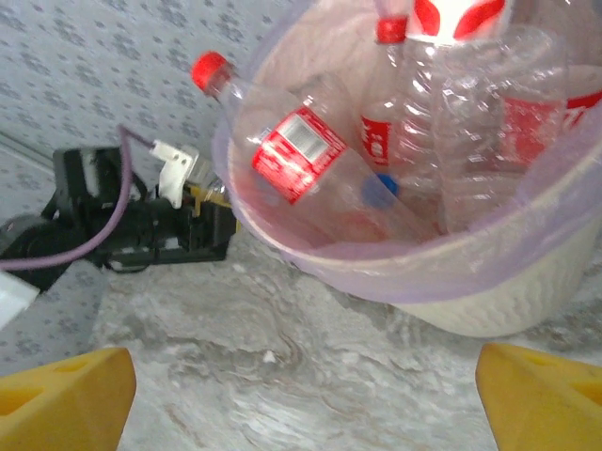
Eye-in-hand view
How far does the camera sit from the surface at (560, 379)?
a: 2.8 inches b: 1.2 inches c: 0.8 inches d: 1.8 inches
a
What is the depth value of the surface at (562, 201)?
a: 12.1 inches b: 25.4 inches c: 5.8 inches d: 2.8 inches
c
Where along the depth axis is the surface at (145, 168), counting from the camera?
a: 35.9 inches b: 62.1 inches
a
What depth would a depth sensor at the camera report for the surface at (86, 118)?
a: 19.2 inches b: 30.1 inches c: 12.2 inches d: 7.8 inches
b
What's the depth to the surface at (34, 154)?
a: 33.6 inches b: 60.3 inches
a
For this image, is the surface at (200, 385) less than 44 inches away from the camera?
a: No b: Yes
b
